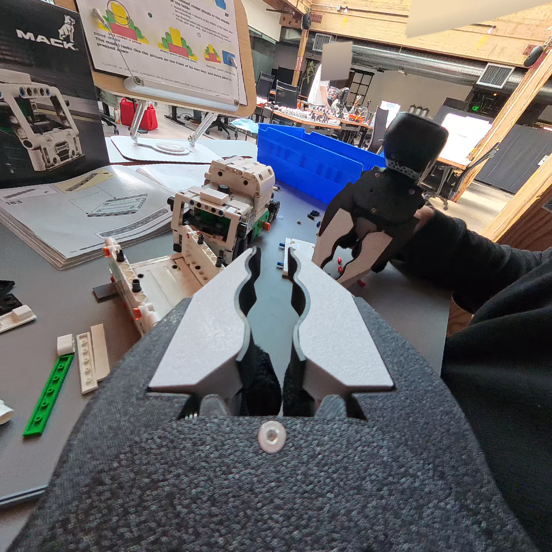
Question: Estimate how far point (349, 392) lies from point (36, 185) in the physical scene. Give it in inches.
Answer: 17.5

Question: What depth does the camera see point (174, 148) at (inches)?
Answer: 21.6

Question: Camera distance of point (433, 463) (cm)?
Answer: 4.8

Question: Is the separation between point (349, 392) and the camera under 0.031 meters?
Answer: no

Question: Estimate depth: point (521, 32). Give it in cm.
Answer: 455.5

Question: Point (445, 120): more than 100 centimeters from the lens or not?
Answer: yes

